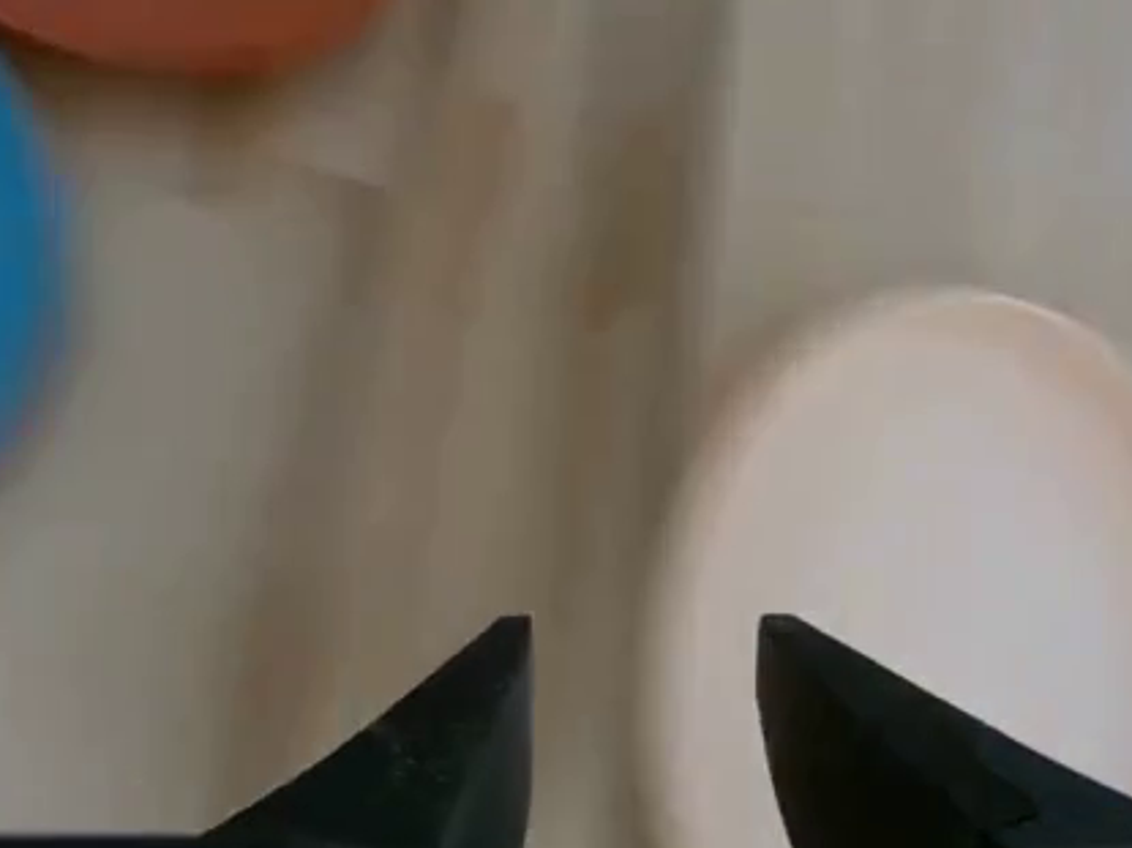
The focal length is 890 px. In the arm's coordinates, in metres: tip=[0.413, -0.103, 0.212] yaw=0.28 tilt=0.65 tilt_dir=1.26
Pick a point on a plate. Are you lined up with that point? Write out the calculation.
Plate: at (988, 628)
Spot straight below the gripper: (364, 647)
Error right in the image ≈ 0.129 m
Error up in the image ≈ 0.004 m
Image right, in the arm's axes = (cos(yaw), sin(yaw)) = (cos(0.28), sin(0.28)) = (0.961, 0.276)
Image up, in the arm's axes = (-sin(yaw), cos(yaw)) = (-0.276, 0.961)
Move = error right * image right + error up * image up = 0.129 * (0.961, 0.276) + 0.004 * (-0.276, 0.961) = (0.123, 0.039) m
New position = tip + move = (0.413, -0.103) + (0.123, 0.039) = (0.536, -0.064) m
Length of the move = sqrt(0.123^2 + 0.039^2) = 0.129 m
Lined up (within 0.02 m)? 0.129 >= 0.02, so no
